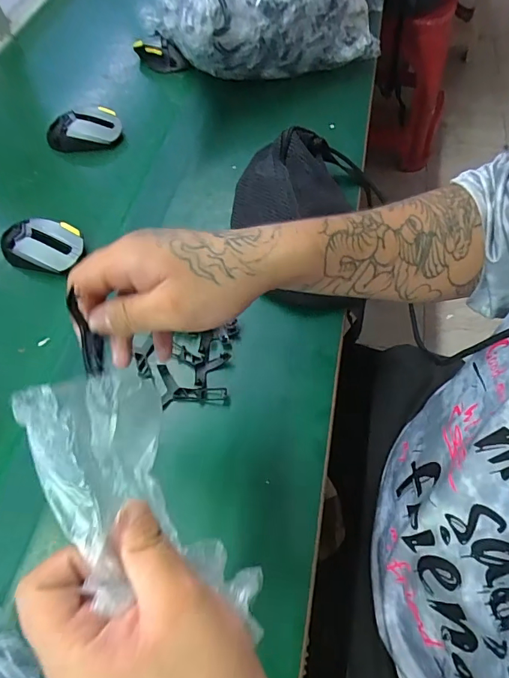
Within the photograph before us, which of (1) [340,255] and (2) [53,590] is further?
(1) [340,255]

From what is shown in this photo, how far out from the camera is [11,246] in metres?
0.52

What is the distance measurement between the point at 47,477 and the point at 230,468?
0.22m

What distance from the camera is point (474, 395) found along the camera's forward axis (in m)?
0.33

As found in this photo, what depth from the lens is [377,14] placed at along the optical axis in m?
0.78

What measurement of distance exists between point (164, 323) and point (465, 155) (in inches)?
70.44

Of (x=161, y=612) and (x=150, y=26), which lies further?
(x=150, y=26)

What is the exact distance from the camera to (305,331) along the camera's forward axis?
490 millimetres

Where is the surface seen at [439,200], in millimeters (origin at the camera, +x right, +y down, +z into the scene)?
(149, -111, 349)

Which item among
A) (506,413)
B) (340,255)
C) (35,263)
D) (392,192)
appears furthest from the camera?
(392,192)

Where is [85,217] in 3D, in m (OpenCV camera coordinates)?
(-0.222, -0.160, 0.572)

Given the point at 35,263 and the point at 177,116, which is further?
the point at 177,116

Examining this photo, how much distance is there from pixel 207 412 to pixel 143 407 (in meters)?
0.07

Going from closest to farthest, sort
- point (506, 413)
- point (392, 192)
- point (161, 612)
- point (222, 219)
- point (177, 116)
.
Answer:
point (161, 612) → point (506, 413) → point (222, 219) → point (177, 116) → point (392, 192)

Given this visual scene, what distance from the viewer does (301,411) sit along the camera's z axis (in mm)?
447

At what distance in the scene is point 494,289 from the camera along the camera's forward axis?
1.199 ft

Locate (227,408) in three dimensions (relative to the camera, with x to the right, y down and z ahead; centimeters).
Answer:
(-2.7, 7.1, 44.6)

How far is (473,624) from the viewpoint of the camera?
27.9cm

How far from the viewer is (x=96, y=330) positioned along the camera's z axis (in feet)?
0.91

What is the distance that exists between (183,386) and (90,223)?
0.909ft

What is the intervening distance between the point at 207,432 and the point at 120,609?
23.2 cm

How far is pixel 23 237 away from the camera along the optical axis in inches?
20.49

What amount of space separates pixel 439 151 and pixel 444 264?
4.946ft
